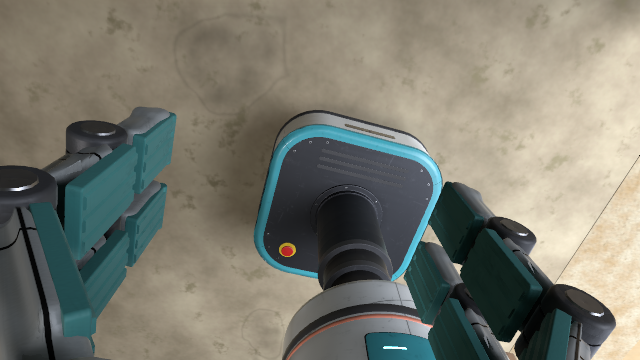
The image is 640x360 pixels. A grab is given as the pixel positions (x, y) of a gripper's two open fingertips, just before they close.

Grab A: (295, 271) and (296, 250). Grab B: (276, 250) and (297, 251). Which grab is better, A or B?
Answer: B

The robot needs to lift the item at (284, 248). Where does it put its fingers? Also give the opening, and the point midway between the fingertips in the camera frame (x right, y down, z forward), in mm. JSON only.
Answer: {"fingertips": [[276, 249], [297, 251]], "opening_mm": 58, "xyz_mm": [-93, 200, 1136]}

